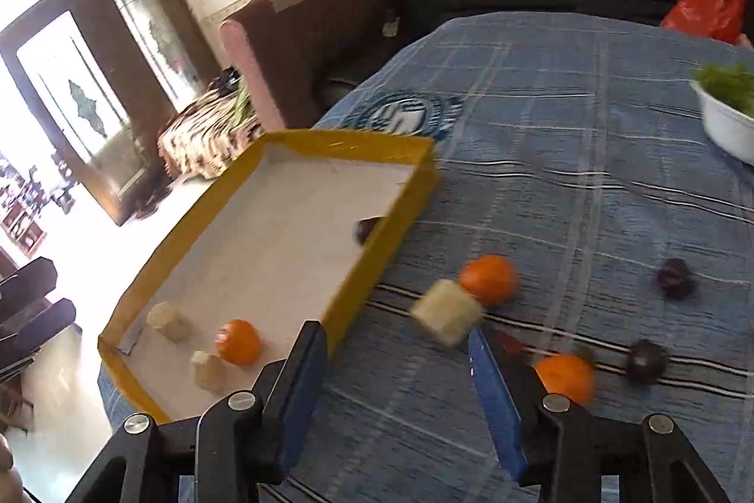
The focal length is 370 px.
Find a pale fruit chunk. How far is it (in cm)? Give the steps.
Pixel: (446, 309)
Edge pixels: (428, 332), (467, 292)
Span in pixels = √((467 - 428)² + (332 - 292)²) = 56 px
True span ≈ 3.3 cm
Depth = focal length · true span / span in pixels = 370 · 3.3 / 56 = 21.8 cm
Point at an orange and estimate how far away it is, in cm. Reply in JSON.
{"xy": [239, 344], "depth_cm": 24.0}
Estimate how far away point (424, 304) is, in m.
0.221
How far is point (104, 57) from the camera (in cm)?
194.9
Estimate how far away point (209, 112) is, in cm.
204.7
